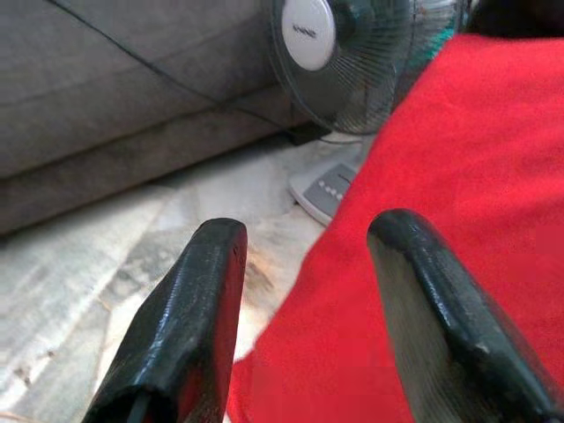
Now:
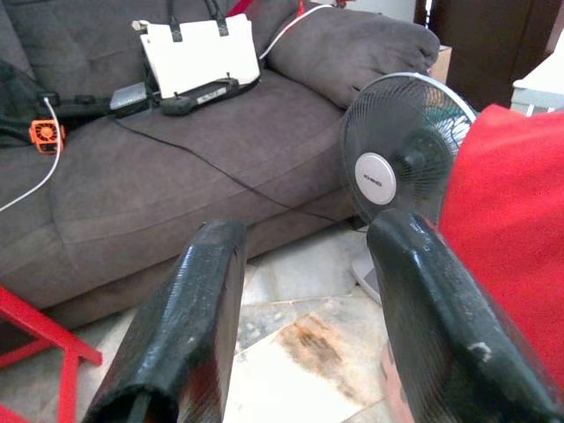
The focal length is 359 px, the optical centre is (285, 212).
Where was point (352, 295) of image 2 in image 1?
[289, 215]
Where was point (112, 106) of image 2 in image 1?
out of view
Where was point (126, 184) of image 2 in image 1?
out of view
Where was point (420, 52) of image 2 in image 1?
out of view
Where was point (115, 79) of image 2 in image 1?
out of view
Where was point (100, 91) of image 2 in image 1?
out of view
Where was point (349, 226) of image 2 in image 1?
[288, 142]
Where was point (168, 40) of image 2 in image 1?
out of view
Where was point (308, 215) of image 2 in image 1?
[235, 117]
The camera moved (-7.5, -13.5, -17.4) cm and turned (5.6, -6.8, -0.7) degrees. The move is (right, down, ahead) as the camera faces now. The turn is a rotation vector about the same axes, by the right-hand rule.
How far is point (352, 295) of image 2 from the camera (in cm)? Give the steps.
Match in image 1: (289, 215)
Lens distortion: small
With the camera's turn undone = (289, 215) rotated by (-5.6, 6.8, 0.7) degrees = (332, 251)
Disparity in y = 251 - 295 = -44 px
Pixels from centre = 251 - 212 = 39 px
Depth = (focal length * move down - pixels from centre * move ahead) / disparity = (359 * (-13.5) - 39 * (-17.4)) / (-44) = (-4846.5 - (-678.6)) / (-44) = -4167.9 / (-44) = 94.7 cm
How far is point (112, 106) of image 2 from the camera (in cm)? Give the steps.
Match in image 1: out of view, so can't triangulate
Estimated depth ≈ 85.6 cm
